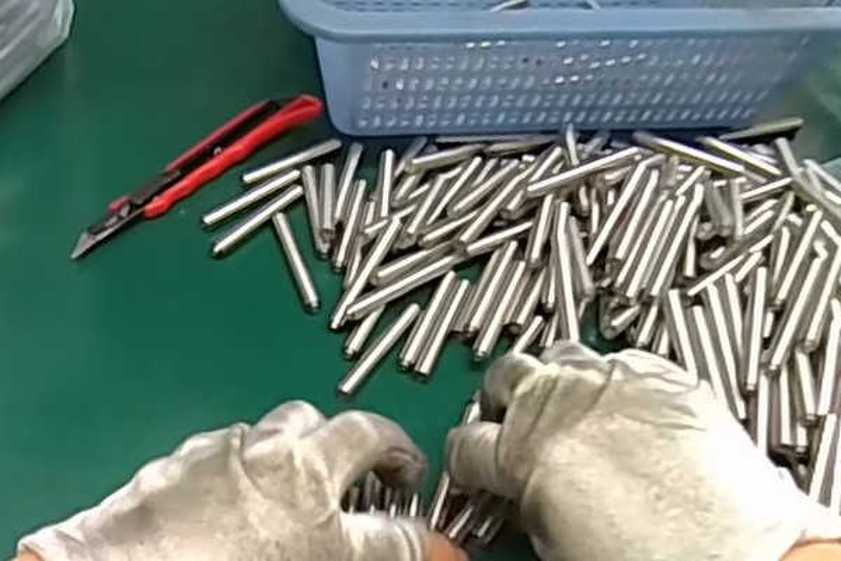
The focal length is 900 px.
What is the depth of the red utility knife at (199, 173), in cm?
44.7
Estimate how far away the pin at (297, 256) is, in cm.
41.5
